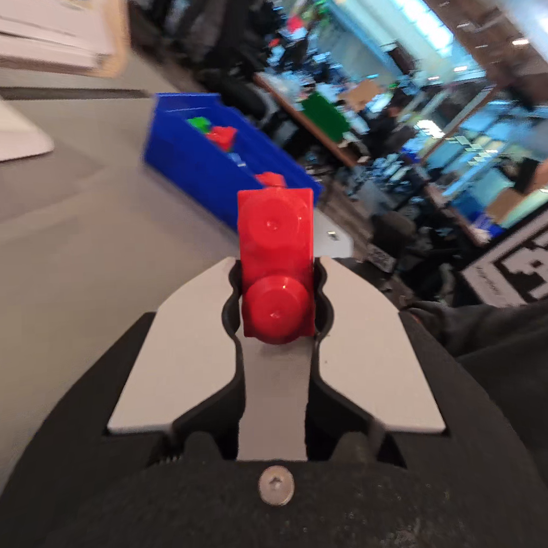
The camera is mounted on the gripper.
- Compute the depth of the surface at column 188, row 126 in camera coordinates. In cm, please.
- About 42.0 cm from the camera.
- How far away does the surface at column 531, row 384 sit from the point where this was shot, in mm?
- 347 mm or so.
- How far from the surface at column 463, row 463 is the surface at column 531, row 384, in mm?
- Approximately 416 mm.
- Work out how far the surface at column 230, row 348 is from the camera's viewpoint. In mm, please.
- I'd estimate 80 mm.
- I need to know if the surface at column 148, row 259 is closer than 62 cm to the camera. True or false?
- true
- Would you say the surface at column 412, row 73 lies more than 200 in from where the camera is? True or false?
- false
